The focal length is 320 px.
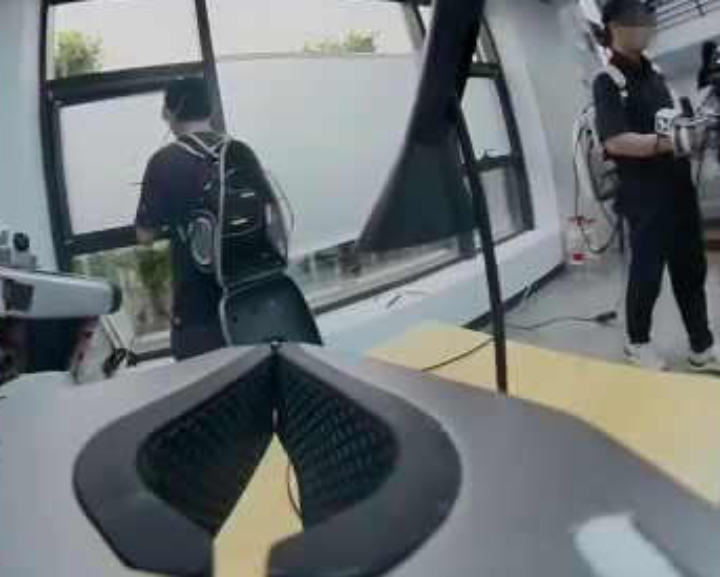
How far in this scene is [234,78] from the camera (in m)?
1.443

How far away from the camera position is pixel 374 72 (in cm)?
192.2

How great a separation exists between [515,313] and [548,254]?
27.55 inches

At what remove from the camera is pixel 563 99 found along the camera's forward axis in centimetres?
224.3

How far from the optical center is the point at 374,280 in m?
2.212

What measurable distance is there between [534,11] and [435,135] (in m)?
3.831

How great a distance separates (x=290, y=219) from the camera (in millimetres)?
1799

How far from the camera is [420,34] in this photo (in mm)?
2003

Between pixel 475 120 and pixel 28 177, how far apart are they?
3.129 meters

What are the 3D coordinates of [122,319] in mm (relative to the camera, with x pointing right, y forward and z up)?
(-1149, 1343, -227)

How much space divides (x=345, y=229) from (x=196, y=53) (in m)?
1.424

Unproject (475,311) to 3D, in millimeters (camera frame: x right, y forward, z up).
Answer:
(782, 2263, -173)

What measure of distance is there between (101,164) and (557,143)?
3360mm

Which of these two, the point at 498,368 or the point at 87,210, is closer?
the point at 498,368

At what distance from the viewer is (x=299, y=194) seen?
5.888ft

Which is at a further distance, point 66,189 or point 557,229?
point 557,229

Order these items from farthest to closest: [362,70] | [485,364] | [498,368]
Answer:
1. [362,70]
2. [485,364]
3. [498,368]

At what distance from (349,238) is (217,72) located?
129.4cm

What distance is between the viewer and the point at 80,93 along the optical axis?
0.992m

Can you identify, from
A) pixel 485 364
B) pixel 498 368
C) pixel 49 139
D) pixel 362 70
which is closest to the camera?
pixel 498 368

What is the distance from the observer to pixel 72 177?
3.657 feet

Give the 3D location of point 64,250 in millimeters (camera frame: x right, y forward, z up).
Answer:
(-1436, 1149, 91)

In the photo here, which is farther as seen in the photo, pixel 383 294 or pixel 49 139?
pixel 383 294
